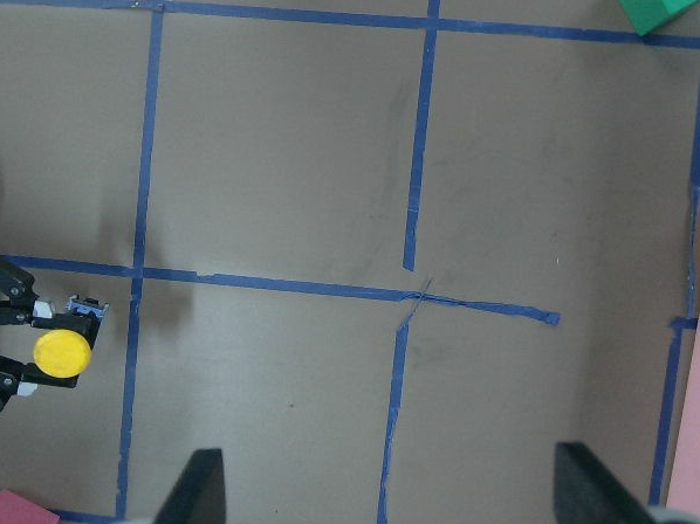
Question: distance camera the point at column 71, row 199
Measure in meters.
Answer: 0.490 meters

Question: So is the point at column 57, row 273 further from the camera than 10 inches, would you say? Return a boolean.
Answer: true

